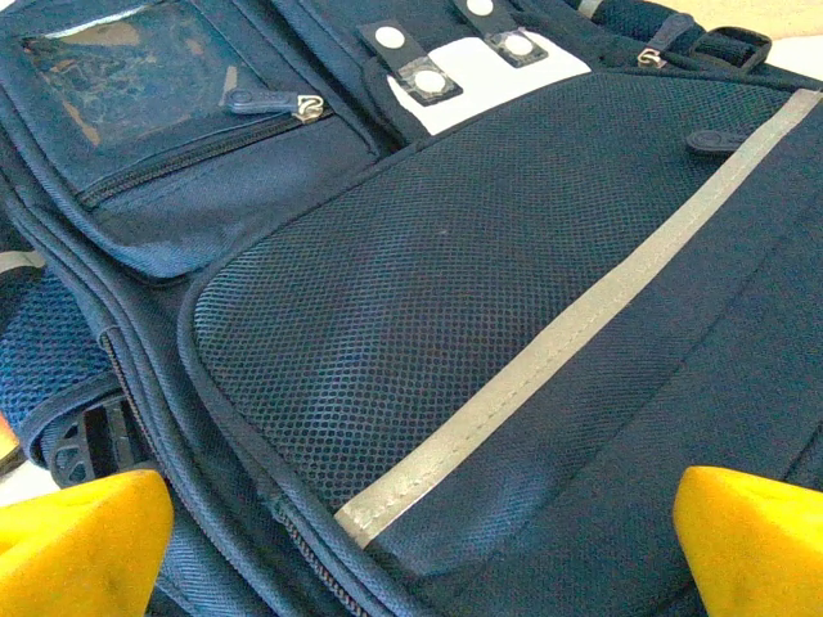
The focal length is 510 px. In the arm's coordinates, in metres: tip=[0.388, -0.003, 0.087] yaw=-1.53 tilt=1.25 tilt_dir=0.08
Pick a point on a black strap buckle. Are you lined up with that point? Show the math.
Black strap buckle: at (729, 48)
Where the gripper would land if lowered vertically: (429, 525)
Gap right in the picture ≈ 0.155 m
Gap up in the picture ≈ 0.229 m
Picture right, in the arm's axes = (cos(yaw), sin(yaw)) = (cos(-1.53), sin(-1.53)) = (0.041, -0.999)
Picture up, in the arm's axes = (-sin(yaw), cos(yaw)) = (0.999, 0.041)
Move = gap right × picture right + gap up × picture up = 0.155 × (0.041, -0.999) + 0.229 × (0.999, 0.041) = (0.235, -0.145) m
Goal = tip + move = (0.388, -0.003) + (0.235, -0.145) = (0.623, -0.148) m
Distance to move = √(0.235² + (-0.145)²) = 0.276 m
Lined up (within 0.02 m)? 0.276 ≥ 0.02, so no
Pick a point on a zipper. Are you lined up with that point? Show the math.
Zipper: at (310, 109)
Where the gripper would land if lowered vertically: (429, 525)
Gap right in the picture ≈ -0.047 m
Gap up in the picture ≈ 0.173 m
Picture right, in the arm's axes = (cos(yaw), sin(yaw)) = (cos(-1.53), sin(-1.53)) = (0.041, -0.999)
Picture up, in the arm's axes = (-sin(yaw), cos(yaw)) = (0.999, 0.041)
Move = gap right × picture right + gap up × picture up = -0.047 × (0.041, -0.999) + 0.173 × (0.999, 0.041) = (0.171, 0.054) m
Goal = tip + move = (0.388, -0.003) + (0.171, 0.054) = (0.559, 0.051) m
Distance to move = √(0.171² + 0.054²) = 0.179 m
Lined up (within 0.02 m)? 0.179 ≥ 0.02, so no
